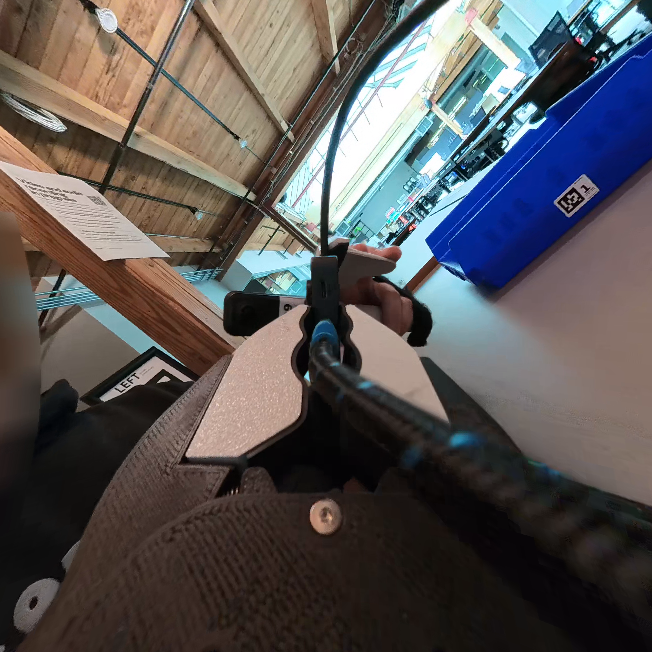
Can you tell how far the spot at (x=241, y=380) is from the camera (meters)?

About 0.084 m

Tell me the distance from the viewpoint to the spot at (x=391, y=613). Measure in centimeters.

About 4.0 cm

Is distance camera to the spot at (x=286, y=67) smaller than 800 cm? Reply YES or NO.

YES

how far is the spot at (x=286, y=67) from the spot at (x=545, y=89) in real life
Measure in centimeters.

About 329.7 cm

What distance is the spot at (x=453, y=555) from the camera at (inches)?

About 1.8 in

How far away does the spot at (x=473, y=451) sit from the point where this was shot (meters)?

About 0.065 m

